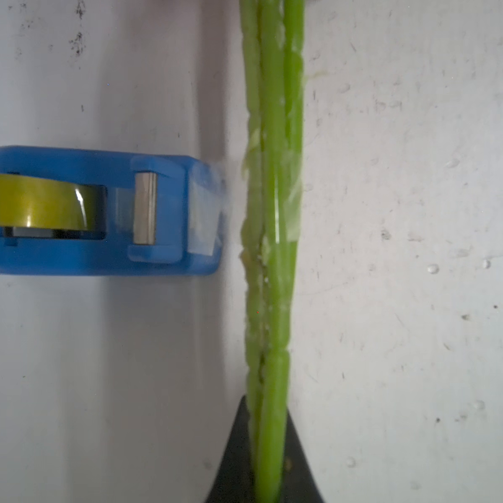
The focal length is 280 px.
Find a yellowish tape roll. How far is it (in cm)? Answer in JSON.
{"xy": [6, 200], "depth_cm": 10.5}
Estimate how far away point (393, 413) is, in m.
0.116
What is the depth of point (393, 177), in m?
0.118
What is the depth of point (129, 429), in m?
0.158
